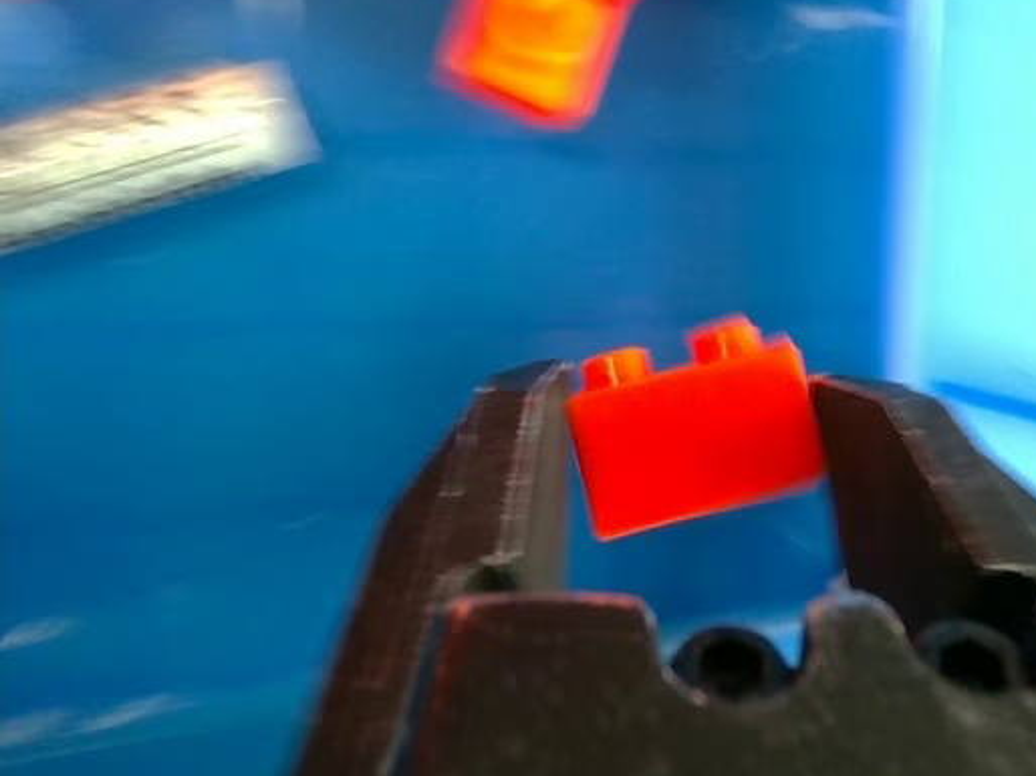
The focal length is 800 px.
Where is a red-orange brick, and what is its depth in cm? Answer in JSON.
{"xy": [696, 442], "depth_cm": 10.9}
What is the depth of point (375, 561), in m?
0.068
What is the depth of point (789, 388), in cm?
10.9
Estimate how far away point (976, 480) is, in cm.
7.5
